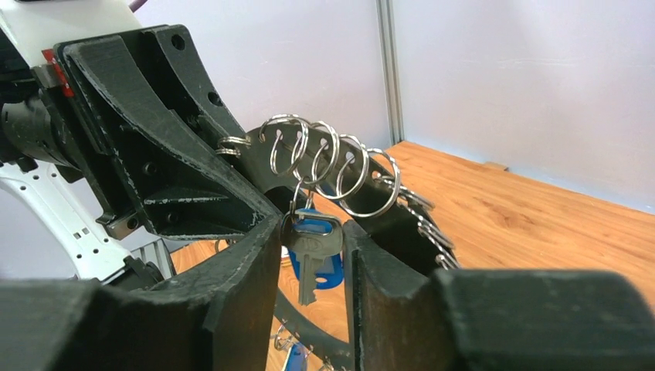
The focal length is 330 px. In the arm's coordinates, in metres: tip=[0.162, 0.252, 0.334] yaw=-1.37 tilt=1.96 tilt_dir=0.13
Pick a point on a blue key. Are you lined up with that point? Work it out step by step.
Blue key: at (330, 272)
Where the gripper would land if it went straight down: (310, 223)
Gap right in the image: about 0.005 m
Gap up in the image: about -0.010 m
Image right, in the arm's axes = (cos(yaw), sin(yaw)) = (cos(-1.37), sin(-1.37)) = (0.199, -0.980)
Image up, in the arm's axes = (-sin(yaw), cos(yaw)) = (0.980, 0.199)
Move = gap right * image right + gap up * image up = 0.005 * (0.199, -0.980) + (-0.010) * (0.980, 0.199) = (-0.009, -0.007) m
Goal = tip + move = (0.162, 0.252) + (-0.009, -0.007) = (0.153, 0.245) m
Length of the move = sqrt((-0.009)^2 + (-0.007)^2) = 0.011 m
Lined up (within 0.02 m)? 0.011 < 0.02, so yes
